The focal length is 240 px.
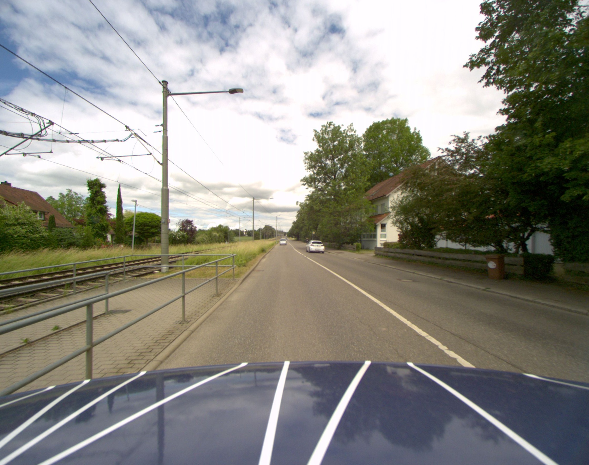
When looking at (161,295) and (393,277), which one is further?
(393,277)

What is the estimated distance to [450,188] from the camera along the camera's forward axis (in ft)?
32.3

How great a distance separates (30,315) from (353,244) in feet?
100

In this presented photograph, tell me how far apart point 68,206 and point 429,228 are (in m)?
55.9

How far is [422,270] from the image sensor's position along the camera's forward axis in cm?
1255

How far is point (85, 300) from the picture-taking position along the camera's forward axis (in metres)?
6.42

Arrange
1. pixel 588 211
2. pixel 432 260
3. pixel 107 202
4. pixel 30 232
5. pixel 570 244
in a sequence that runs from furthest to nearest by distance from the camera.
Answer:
pixel 107 202 → pixel 30 232 → pixel 432 260 → pixel 570 244 → pixel 588 211

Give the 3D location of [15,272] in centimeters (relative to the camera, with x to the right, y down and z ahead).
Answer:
(-1555, 226, 1285)

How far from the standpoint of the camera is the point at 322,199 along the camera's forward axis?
33.1 meters

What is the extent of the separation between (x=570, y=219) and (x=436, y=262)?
248 inches

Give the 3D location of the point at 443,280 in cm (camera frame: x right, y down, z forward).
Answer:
(592, 192, 961)

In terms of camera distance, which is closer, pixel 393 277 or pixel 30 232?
pixel 393 277

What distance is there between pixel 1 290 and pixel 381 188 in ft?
135

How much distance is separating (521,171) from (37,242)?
101 ft

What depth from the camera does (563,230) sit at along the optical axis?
23.8ft

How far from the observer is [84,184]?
89.7 ft

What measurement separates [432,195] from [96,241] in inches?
1279

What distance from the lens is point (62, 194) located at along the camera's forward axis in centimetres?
4407

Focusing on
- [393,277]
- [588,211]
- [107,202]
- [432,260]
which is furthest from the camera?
[107,202]

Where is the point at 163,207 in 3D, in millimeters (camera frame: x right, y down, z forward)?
(-6166, -1172, 11198)

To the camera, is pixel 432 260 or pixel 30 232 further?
pixel 30 232

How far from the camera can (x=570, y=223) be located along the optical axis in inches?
277

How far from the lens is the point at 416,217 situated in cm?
1369
